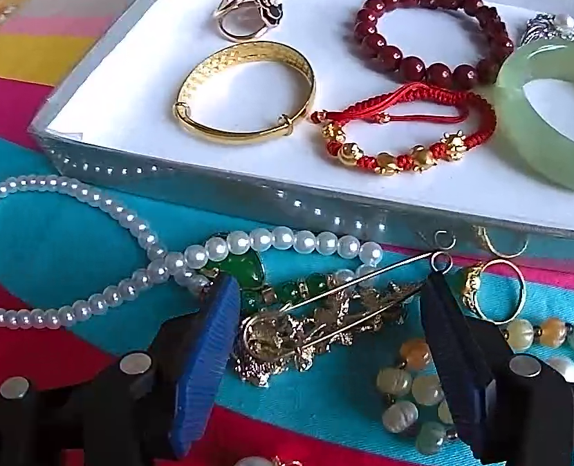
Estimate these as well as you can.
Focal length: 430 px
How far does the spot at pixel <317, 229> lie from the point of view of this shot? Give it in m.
0.143 metres
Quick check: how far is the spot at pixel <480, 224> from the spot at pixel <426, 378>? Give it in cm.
4.7 centimetres
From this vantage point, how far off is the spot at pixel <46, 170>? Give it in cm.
18.5 centimetres
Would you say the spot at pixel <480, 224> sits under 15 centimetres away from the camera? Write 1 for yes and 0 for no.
1
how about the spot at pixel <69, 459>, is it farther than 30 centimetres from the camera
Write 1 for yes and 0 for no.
0
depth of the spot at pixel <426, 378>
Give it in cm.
11.3 centimetres
